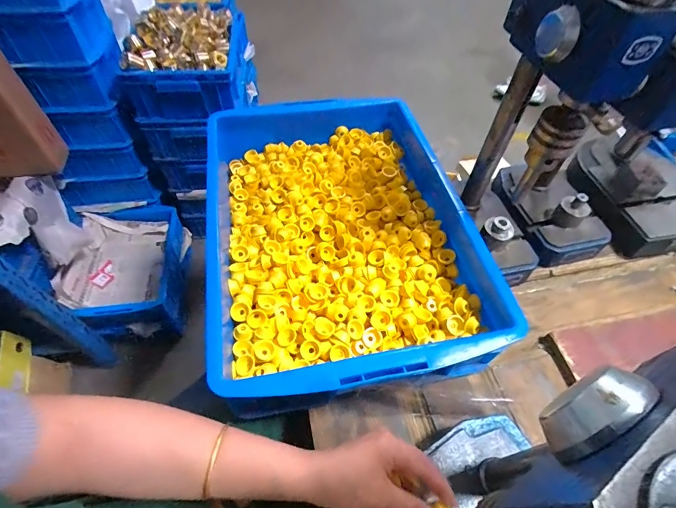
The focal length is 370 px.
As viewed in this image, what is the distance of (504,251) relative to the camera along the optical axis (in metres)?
0.556

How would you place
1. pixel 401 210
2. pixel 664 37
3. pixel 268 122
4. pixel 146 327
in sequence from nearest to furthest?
1. pixel 664 37
2. pixel 401 210
3. pixel 268 122
4. pixel 146 327

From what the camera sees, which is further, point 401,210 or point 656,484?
point 401,210

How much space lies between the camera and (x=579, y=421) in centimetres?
14.2

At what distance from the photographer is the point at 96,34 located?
2.631 feet

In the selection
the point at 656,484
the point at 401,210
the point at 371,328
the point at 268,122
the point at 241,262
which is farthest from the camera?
the point at 268,122

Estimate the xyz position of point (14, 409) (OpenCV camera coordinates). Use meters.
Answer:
(-0.227, 0.109, 0.256)

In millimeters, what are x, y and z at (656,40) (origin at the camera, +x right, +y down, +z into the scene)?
(265, -177, 304)

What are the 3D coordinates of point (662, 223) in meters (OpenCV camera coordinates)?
(0.539, -0.050, 0.606)

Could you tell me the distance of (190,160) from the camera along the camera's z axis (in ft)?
3.411

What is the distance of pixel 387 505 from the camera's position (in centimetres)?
31.2

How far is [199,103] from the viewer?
0.879 meters

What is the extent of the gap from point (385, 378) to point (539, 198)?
0.457 m

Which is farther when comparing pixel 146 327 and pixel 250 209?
pixel 146 327

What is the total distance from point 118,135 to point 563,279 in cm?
103.5

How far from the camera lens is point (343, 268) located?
527 mm

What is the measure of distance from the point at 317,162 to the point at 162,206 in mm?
698

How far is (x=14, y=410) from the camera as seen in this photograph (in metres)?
0.256

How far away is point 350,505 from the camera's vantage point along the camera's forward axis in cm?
31.3

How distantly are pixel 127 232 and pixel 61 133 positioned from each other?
307 millimetres

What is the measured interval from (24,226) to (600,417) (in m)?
1.017

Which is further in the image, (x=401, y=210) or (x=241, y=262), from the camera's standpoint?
(x=401, y=210)

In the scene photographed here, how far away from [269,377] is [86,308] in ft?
2.512
